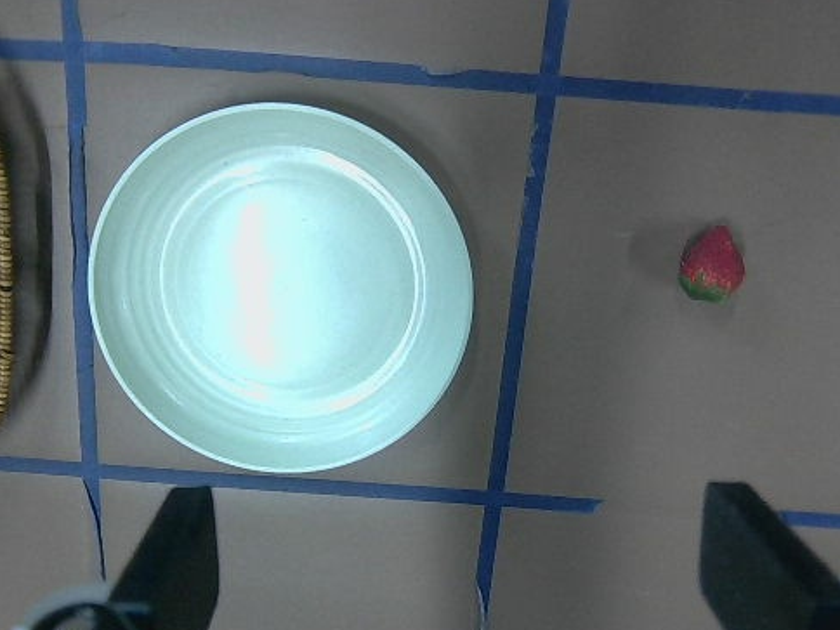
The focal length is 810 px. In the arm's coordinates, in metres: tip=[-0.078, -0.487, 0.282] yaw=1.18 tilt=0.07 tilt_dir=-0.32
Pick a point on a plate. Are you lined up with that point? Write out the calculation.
Plate: at (283, 287)
Spot straight below the gripper: (429, 237)
Error right in the image: about -0.077 m
Error up in the image: about -0.028 m
Image right, in the arm's axes = (cos(yaw), sin(yaw)) = (cos(1.18), sin(1.18)) = (0.381, 0.925)
Image up, in the arm's axes = (-sin(yaw), cos(yaw)) = (-0.925, 0.381)
Move = error right * image right + error up * image up = -0.077 * (0.381, 0.925) + (-0.028) * (-0.925, 0.381) = (-0.003, -0.082) m
Goal = tip + move = (-0.078, -0.487) + (-0.003, -0.082) = (-0.081, -0.569) m
Length of the move = sqrt((-0.003)^2 + (-0.082)^2) = 0.082 m
Lined up (within 0.02 m)? 0.082 >= 0.02, so no
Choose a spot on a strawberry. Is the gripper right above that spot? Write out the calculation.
Strawberry: at (710, 269)
Spot straight below the gripper: (429, 237)
Error right in the image: about 0.141 m
Error up in the image: about -0.017 m
Image right, in the arm's axes = (cos(yaw), sin(yaw)) = (cos(1.18), sin(1.18)) = (0.381, 0.925)
Image up, in the arm's axes = (-sin(yaw), cos(yaw)) = (-0.925, 0.381)
Move = error right * image right + error up * image up = 0.141 * (0.381, 0.925) + (-0.017) * (-0.925, 0.381) = (0.069, 0.124) m
Goal = tip + move = (-0.078, -0.487) + (0.069, 0.124) = (-0.009, -0.363) m
Length of the move = sqrt(0.069^2 + 0.124^2) = 0.142 m
Lined up (within 0.02 m)? 0.142 >= 0.02, so no
